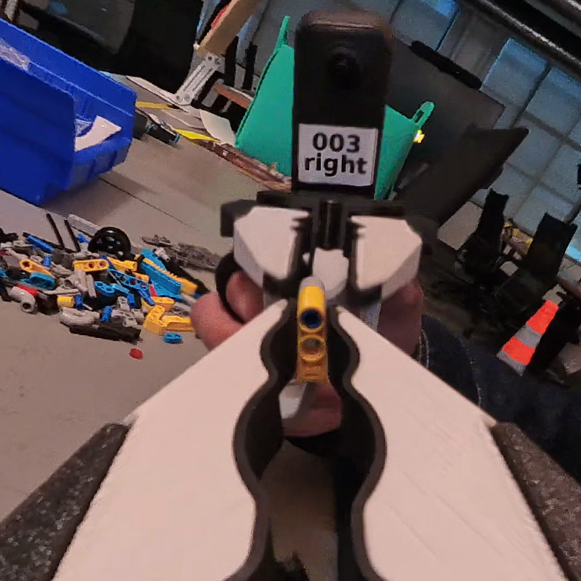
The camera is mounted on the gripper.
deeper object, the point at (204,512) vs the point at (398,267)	the point at (398,267)
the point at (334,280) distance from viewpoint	8 inches
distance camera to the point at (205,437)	4 inches
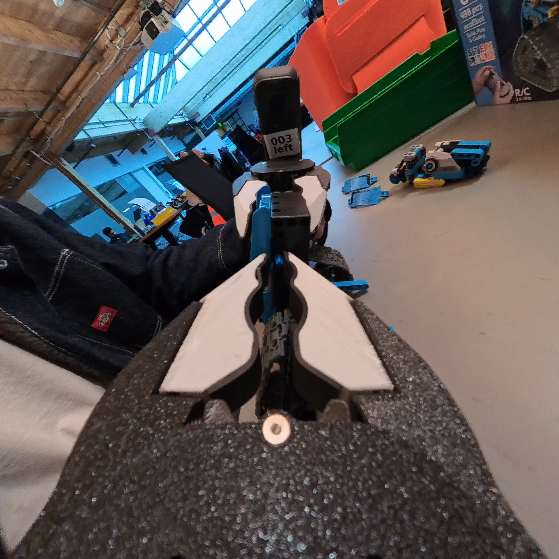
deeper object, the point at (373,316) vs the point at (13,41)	the point at (13,41)
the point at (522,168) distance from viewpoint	10 inches
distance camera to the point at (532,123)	11 inches
